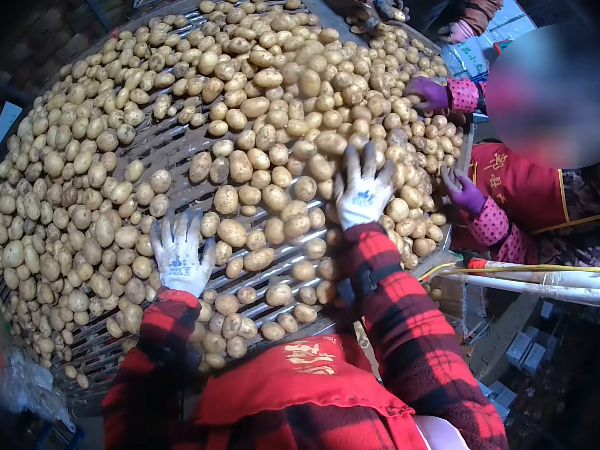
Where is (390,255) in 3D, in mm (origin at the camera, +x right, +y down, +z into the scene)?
(154, 50, 368)

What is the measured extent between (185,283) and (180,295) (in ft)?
0.085

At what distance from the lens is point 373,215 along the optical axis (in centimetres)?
42.5

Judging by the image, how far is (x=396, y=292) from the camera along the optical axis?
317 mm

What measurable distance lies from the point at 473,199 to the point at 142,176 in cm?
75.5

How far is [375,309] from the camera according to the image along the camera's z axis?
336mm

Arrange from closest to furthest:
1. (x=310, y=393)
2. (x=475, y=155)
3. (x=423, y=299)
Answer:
(x=310, y=393), (x=423, y=299), (x=475, y=155)

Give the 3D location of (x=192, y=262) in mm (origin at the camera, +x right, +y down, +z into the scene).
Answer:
(-190, 64, 371)

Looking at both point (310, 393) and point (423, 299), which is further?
point (423, 299)

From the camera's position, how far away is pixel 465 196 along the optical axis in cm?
44.4

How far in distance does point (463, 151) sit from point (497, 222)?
30.8 centimetres

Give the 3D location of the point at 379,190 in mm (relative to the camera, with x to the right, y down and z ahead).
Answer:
(151, -68, 419)

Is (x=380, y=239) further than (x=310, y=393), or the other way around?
(x=380, y=239)

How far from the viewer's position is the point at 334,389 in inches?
7.04

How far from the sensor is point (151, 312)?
312mm

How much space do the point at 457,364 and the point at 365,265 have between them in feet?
0.729

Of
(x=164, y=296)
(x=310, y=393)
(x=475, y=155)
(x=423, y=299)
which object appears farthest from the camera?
(x=475, y=155)

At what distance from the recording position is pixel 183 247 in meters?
0.372

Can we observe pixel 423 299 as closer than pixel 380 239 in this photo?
Yes

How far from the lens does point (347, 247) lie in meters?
0.413

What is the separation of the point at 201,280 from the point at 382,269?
1.038ft

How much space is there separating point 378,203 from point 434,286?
0.534 m

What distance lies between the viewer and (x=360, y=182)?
1.357 feet
